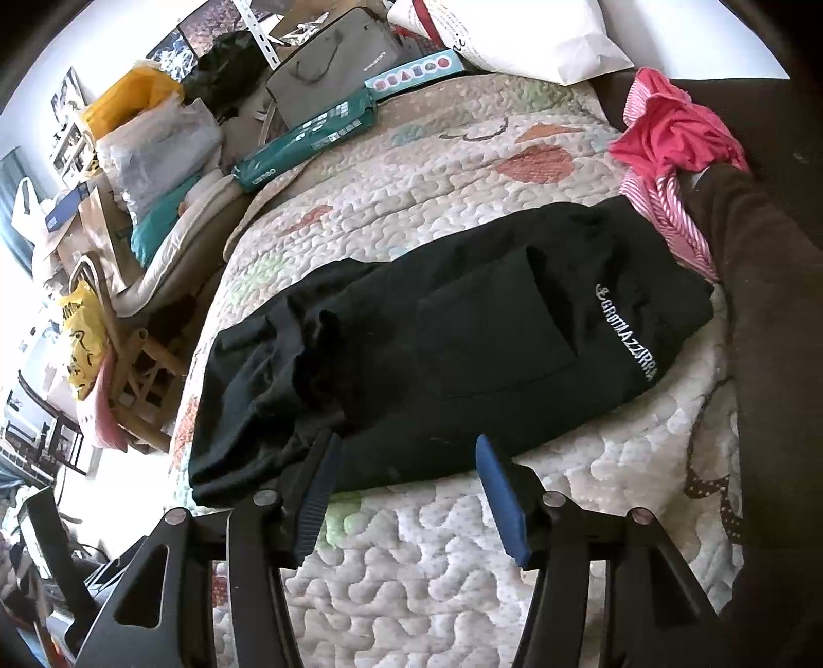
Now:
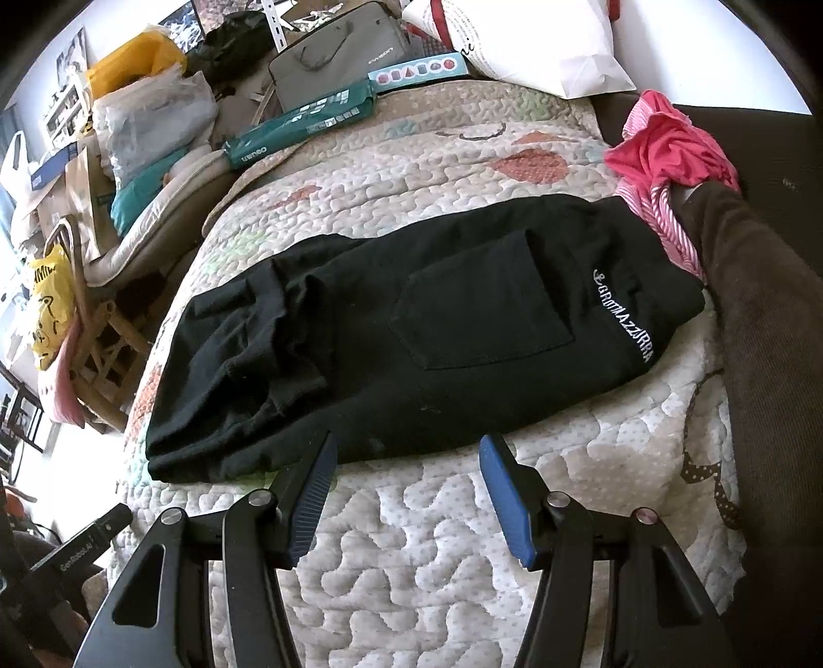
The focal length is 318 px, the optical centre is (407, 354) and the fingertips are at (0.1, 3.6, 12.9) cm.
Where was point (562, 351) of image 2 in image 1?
[568, 373]
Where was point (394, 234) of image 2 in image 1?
[404, 259]
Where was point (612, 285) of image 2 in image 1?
[617, 299]
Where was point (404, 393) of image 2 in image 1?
[419, 423]
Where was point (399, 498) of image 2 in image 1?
[415, 518]
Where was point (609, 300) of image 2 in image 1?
[613, 315]
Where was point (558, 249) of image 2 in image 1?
[561, 266]
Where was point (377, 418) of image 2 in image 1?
[395, 448]
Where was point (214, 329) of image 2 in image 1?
[242, 364]
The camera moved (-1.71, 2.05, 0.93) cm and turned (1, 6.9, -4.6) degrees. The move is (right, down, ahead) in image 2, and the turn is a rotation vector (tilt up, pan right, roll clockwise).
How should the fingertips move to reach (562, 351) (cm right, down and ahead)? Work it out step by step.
Match in image 1: (568, 373)
Lens distortion: small
Without the rotation = (568, 373) rotated by (-1, -6.9, 4.6) degrees = (521, 388)
Disparity in x = 521 - 562 = -41 px
Pixels from centre = 521 - 407 = 114 px
Depth = (focal length · move right - pixels from centre · move ahead) / disparity = (318 · (-1.71) - 114 · 0.93) / (-41) = (-543.78 - 106.02) / (-41) = -649.8 / (-41) = 15.8 cm
Right of the camera ≈ 8.4 cm
Down from the camera ≈ -0.2 cm
From the fingertips = (right, down, depth) - fingertips = (8.4, -0.2, 15.8) - (0.1, 3.6, 12.9) = (8.3, -3.8, 2.9) cm
Is that point where the fingertips would close? no
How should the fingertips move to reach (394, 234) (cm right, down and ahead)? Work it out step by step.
Match in image 1: (404, 259)
Lens distortion: too large to triangulate
Depth by eye ≈ 22.3 cm
Right of the camera ≈ -0.9 cm
Down from the camera ≈ -8.9 cm
From the fingertips = (right, down, depth) - fingertips = (-0.9, -8.9, 22.3) - (0.1, 3.6, 12.9) = (-1.0, -12.5, 9.4) cm
Is that point where the fingertips would close? no
